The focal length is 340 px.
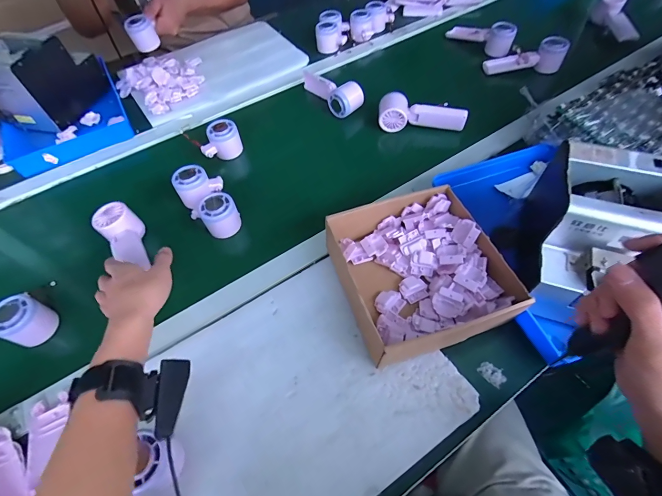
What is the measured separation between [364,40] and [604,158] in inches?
27.51

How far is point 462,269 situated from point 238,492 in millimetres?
372

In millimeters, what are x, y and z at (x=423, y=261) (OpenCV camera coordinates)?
(130, 18, 485)

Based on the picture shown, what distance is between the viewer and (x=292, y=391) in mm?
413

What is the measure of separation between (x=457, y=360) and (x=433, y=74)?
115.8 cm

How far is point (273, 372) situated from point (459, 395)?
8.86 inches

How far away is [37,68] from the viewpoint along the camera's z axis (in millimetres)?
673

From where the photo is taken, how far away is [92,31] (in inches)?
38.10

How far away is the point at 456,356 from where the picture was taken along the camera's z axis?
0.431m

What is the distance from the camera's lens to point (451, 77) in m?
0.948

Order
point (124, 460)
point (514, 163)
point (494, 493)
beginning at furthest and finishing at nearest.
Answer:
point (514, 163) > point (494, 493) > point (124, 460)

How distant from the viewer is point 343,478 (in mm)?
372

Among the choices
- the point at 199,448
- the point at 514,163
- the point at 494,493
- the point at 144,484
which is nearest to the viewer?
the point at 144,484

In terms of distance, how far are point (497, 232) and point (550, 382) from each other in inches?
11.46

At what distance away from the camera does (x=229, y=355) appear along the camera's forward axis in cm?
43.4

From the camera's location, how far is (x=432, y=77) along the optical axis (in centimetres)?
126.9

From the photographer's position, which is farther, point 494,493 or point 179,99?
point 179,99

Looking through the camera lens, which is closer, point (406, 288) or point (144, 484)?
point (144, 484)

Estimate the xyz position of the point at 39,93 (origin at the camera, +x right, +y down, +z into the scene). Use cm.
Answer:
(-57.8, -30.7, 68.2)

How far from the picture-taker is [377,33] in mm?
925

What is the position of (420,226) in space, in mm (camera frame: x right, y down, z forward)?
(132, -32, 509)

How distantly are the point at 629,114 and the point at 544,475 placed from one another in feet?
1.891

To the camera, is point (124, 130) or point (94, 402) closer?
point (94, 402)
